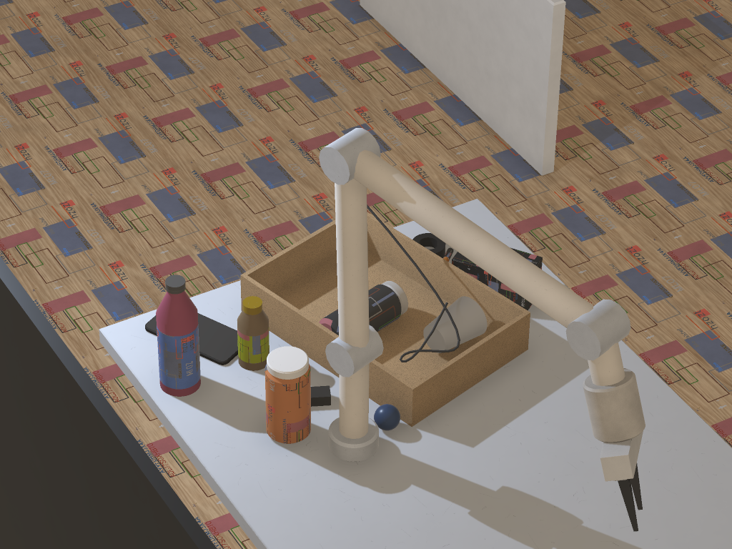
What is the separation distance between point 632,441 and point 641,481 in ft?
1.41

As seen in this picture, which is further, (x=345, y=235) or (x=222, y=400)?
(x=222, y=400)

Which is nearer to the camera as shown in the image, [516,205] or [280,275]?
[280,275]

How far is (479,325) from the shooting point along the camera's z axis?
148.48 inches

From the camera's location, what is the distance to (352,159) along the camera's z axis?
326.2cm

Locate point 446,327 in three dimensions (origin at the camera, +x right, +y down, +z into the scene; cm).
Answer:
(12.4, 8.2, 374.3)

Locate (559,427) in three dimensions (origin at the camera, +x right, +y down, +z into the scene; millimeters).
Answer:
(291, 231, 3653)

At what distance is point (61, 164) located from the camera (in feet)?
18.12

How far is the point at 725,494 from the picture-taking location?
3.54 meters

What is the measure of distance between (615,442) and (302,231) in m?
2.26

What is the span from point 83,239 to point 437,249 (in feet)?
5.04

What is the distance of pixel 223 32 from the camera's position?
5964 millimetres

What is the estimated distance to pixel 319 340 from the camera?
3731mm

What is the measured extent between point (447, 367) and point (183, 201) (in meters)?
1.88

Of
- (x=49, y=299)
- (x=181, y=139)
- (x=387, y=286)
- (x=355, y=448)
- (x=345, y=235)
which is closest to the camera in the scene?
(x=345, y=235)

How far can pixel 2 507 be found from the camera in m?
3.90

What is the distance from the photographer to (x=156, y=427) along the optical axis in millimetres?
4832
